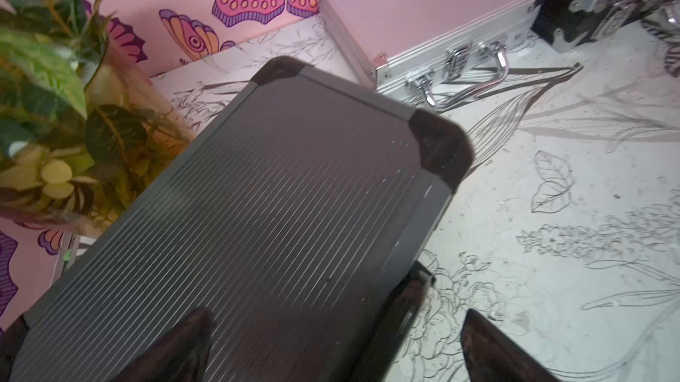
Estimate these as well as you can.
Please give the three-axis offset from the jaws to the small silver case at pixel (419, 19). 9.7 centimetres right, then 11.2 centimetres up, then 28.3 centimetres forward
